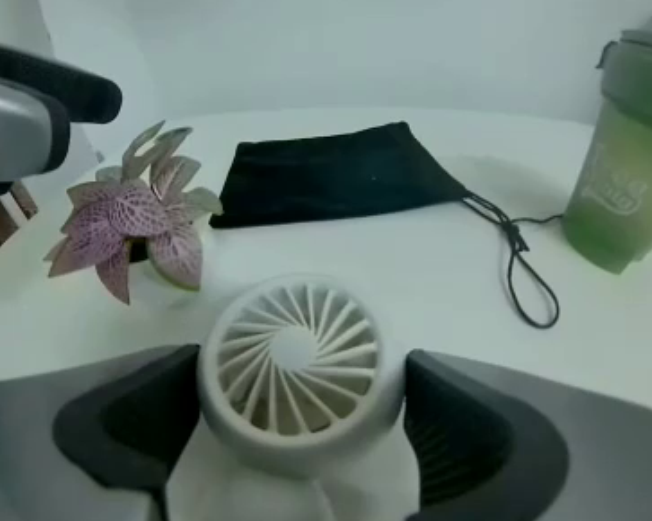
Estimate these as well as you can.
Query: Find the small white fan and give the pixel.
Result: column 297, row 358
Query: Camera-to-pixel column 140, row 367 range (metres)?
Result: 0.079
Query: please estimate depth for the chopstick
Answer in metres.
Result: not found
